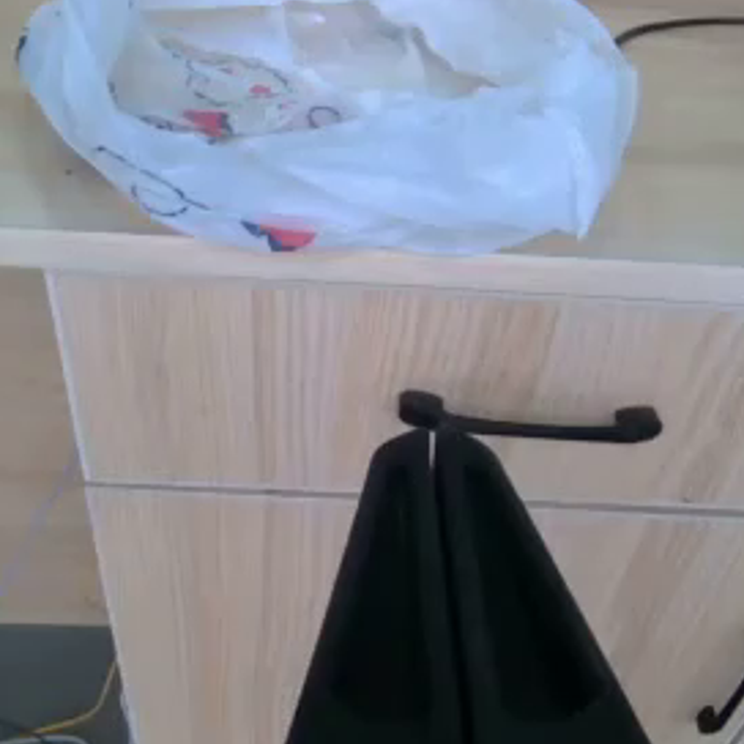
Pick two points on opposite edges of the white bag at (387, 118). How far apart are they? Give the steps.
Physical size ≈ 23.3 cm
Endpoints: (50, 118), (633, 118)
Apparent size = 633 − 50 = 583 px
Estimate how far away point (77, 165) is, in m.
0.406
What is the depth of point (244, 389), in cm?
42.1
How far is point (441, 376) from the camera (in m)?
0.421
